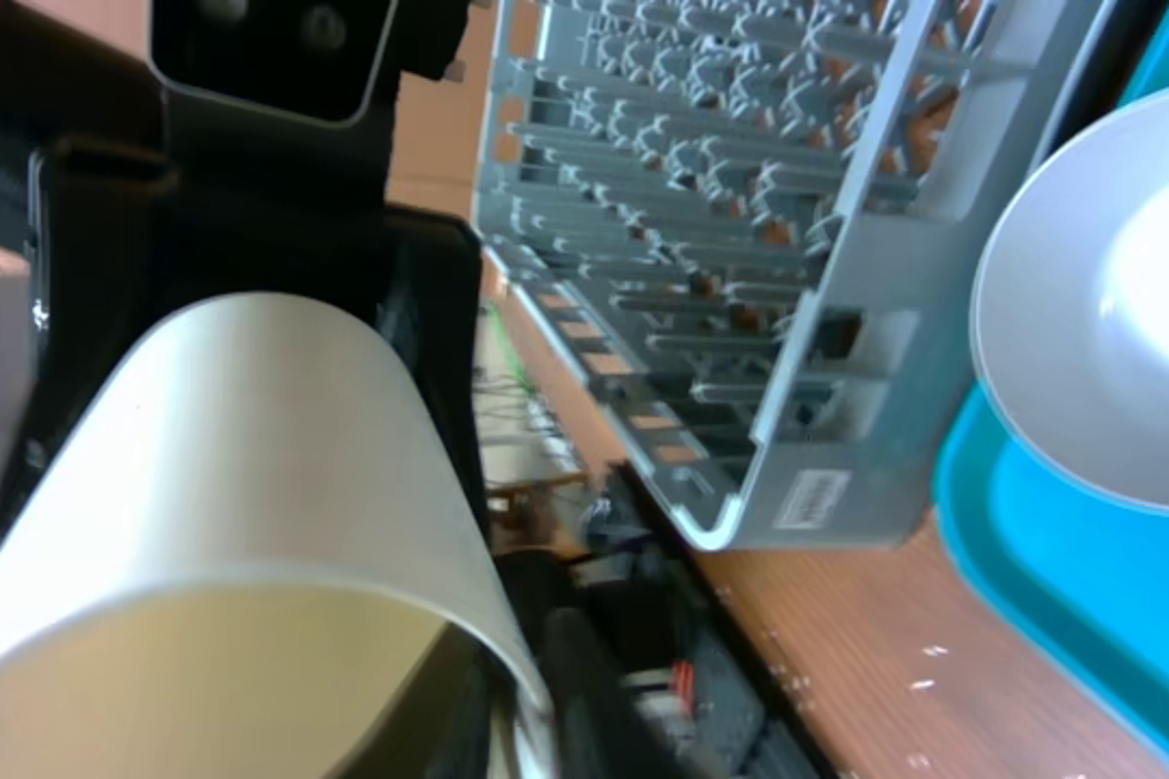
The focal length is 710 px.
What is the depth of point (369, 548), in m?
0.069
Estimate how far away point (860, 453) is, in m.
0.300
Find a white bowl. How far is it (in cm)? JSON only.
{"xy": [1092, 323], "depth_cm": 25.1}
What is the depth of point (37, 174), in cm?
13.5
